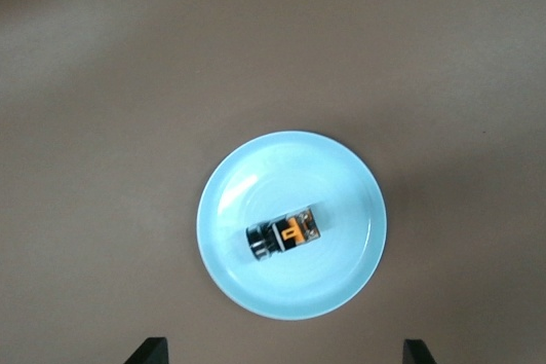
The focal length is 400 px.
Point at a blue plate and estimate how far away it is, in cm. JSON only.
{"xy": [281, 174], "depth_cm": 39.6}
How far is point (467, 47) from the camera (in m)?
0.400
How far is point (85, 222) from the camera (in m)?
0.397
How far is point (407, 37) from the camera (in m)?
0.396
